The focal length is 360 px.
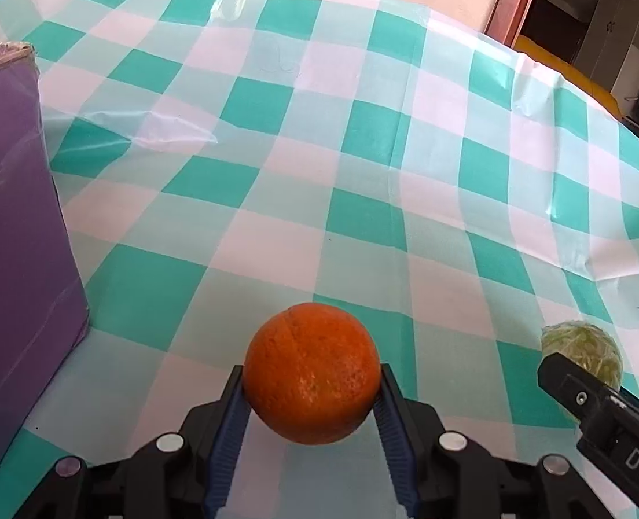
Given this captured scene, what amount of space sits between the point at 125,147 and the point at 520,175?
36.9 centimetres

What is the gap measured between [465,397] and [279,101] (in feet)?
0.94

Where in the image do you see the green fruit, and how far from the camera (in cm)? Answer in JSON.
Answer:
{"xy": [584, 353], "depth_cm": 13.5}

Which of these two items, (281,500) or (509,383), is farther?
(509,383)

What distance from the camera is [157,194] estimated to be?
0.22 m

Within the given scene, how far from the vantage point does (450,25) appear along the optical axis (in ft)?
1.02

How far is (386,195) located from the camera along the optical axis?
11.20 inches

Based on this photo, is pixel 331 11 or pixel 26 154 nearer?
pixel 26 154

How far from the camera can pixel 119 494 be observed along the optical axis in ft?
0.18

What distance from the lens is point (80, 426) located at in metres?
0.10

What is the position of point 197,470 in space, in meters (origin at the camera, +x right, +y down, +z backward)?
(-0.027, 0.045, -0.064)

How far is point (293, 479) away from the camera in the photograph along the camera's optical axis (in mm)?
113

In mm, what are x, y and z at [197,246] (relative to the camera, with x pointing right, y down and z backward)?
(-68, -8, -192)

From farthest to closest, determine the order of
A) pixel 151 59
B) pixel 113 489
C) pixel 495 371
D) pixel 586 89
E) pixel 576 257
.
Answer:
pixel 586 89 → pixel 576 257 → pixel 151 59 → pixel 495 371 → pixel 113 489

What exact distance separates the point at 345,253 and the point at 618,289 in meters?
0.30

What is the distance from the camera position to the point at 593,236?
30.9 centimetres

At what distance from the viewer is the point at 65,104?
21.1cm

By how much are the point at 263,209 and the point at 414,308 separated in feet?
0.38
